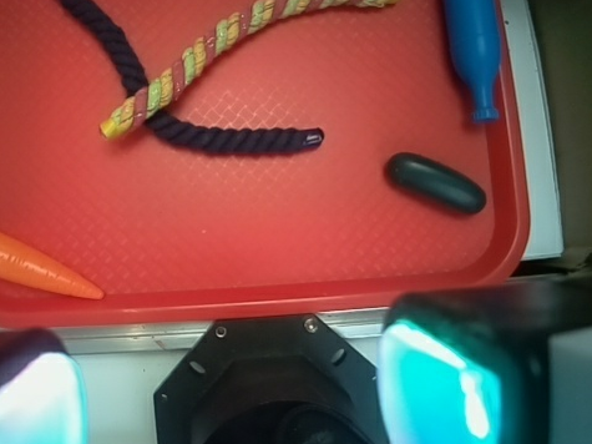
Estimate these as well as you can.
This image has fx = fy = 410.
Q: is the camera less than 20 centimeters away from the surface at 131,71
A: no
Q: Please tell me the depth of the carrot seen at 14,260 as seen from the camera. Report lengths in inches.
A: 9.5 inches
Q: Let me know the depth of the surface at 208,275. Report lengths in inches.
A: 11.1 inches
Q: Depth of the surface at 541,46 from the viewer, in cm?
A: 33.0 centimeters
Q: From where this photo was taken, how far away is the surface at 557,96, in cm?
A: 32.6 centimeters
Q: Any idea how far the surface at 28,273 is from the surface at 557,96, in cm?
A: 40.5 centimeters
